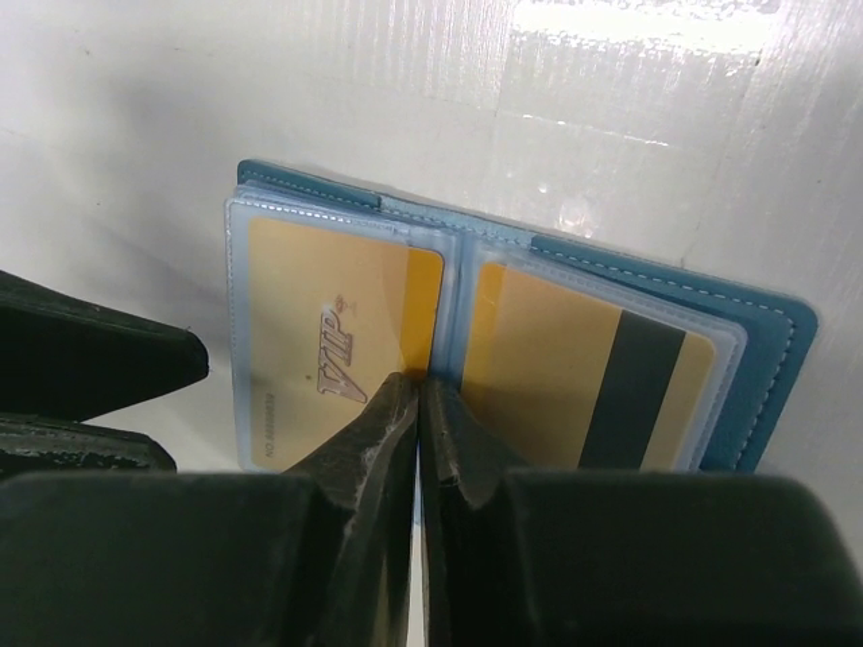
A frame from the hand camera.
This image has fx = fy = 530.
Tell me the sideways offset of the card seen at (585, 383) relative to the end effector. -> 1.5 in to the right
